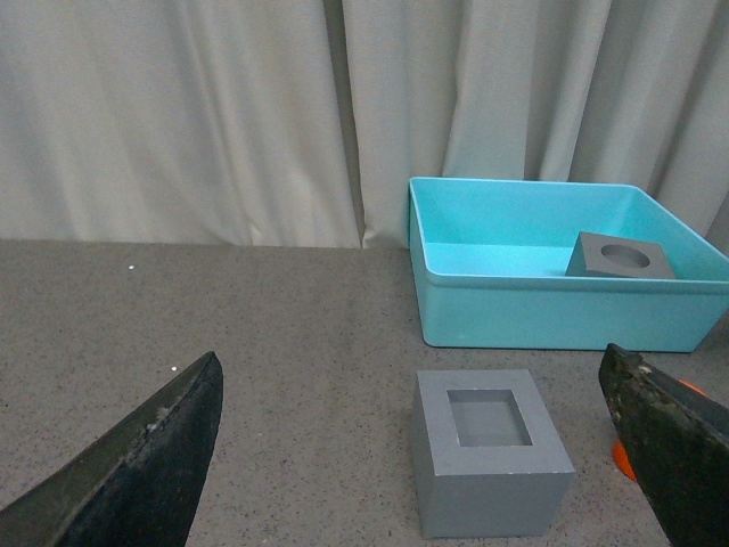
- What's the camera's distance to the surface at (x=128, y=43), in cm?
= 50.3
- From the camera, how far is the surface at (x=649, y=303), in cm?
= 44.2
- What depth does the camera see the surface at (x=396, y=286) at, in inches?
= 22.9
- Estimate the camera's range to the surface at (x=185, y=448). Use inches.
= 3.2
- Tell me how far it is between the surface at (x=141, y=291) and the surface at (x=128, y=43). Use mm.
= 283
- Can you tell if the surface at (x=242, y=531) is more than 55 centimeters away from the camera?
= No
